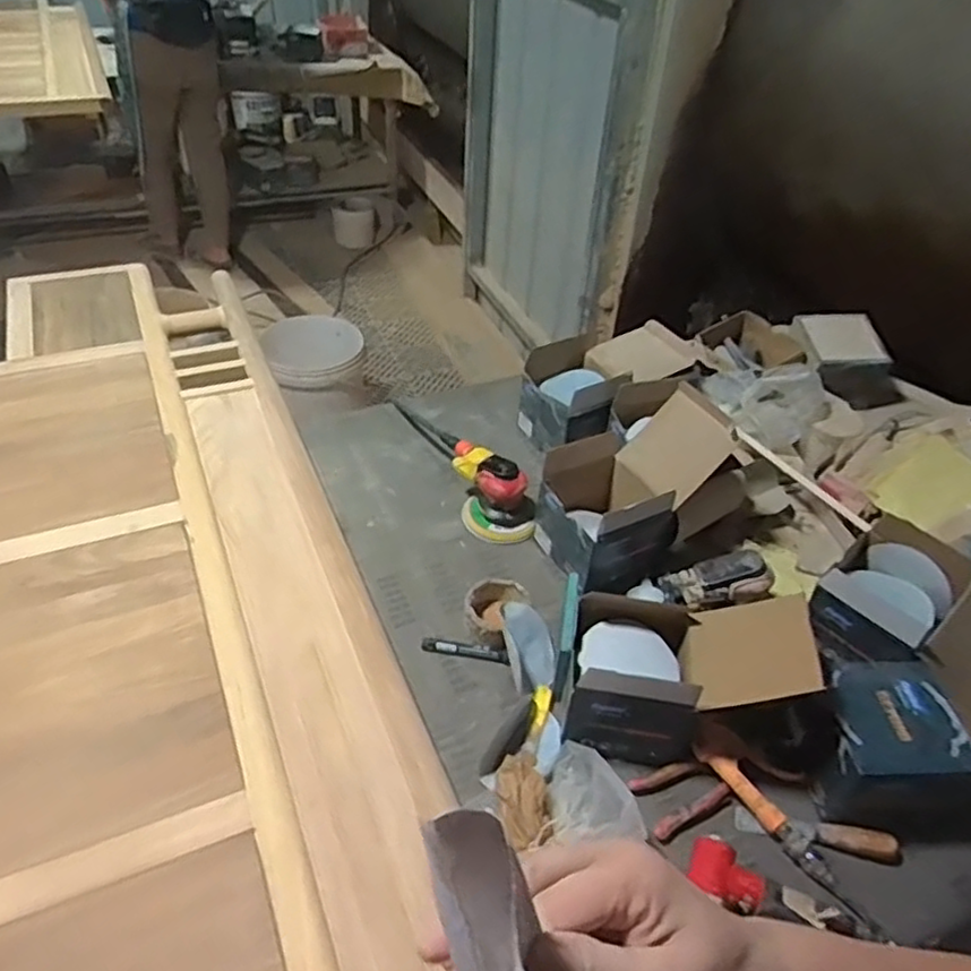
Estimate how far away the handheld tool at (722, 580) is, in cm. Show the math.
Edge pixels: (665, 600), (768, 565)
Real size parallel to the image plane ~ 14.4 cm
Size in pixels = sqrt((768 - 665)**2 + (600 - 565)**2) = 109 px
Focal length ~ 760 px
Depth = focal length * real size / size in pixels = 760 * 14.4 / 109 = 100.4 cm
